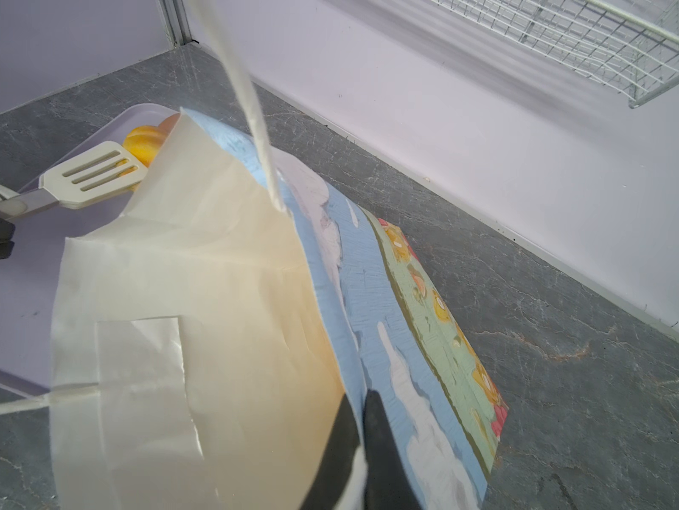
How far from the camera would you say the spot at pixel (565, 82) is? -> About 334 millimetres.
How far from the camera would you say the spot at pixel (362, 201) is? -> About 460 millimetres.
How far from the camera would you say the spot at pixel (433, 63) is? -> About 404 millimetres.
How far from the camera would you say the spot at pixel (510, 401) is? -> About 339 millimetres.
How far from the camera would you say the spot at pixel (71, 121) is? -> About 462 millimetres.
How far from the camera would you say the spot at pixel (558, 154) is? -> About 383 millimetres.
